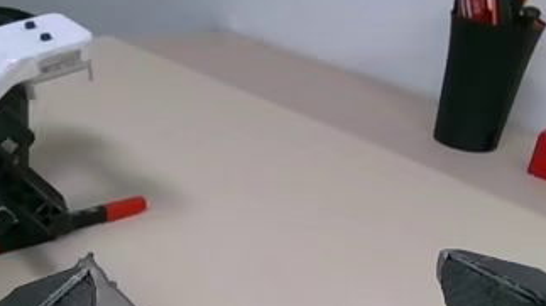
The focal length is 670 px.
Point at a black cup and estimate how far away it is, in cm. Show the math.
Position in the image: (467, 103)
Endpoints: (478, 151), (498, 25)
Size in pixels = sqrt((498 - 478)**2 + (151 - 25)**2) = 128 px
Actual size ~ 11.4 cm
Depth = focal length * actual size / size in pixels = 670 * 11.4 / 128 = 59.7 cm
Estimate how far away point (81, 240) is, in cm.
41.3
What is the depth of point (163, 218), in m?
0.448
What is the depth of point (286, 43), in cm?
88.6
